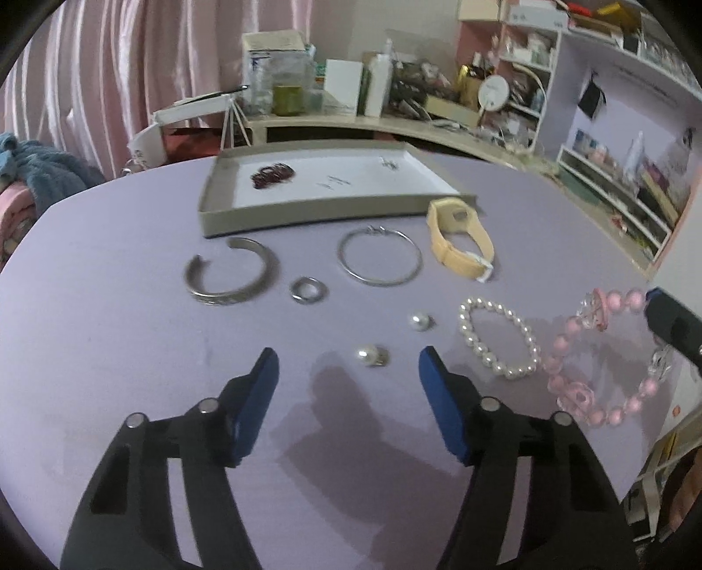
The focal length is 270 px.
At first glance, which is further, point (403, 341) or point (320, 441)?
point (403, 341)

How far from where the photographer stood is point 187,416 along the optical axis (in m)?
0.07

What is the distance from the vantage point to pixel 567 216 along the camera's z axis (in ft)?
1.26

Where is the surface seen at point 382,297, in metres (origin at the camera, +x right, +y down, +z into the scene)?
(0.023, 0.008, 0.191)

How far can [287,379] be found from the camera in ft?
0.46

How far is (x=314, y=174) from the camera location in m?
0.33

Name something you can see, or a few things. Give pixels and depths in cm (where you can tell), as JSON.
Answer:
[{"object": "dark red bracelet", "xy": [272, 174]}, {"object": "silver cuff", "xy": [231, 272], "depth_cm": 19.3}, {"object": "yellow watch band", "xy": [459, 244]}, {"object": "grey tray", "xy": [307, 209], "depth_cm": 23.0}, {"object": "thin bangle", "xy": [380, 258]}, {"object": "ring", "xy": [308, 290]}]

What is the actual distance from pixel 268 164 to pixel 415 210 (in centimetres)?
21.8

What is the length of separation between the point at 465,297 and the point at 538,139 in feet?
3.02

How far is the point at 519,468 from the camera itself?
108 mm

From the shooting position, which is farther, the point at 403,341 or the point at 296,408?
the point at 403,341

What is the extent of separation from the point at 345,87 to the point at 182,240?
724mm

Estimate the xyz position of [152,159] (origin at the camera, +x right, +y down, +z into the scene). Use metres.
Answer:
(-0.486, -0.313, 0.476)

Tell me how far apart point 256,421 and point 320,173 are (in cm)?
31.6

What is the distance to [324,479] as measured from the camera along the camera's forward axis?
0.10m

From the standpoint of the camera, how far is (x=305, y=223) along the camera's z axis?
0.804ft

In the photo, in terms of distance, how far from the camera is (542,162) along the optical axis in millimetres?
673

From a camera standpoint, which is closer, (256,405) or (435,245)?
(256,405)
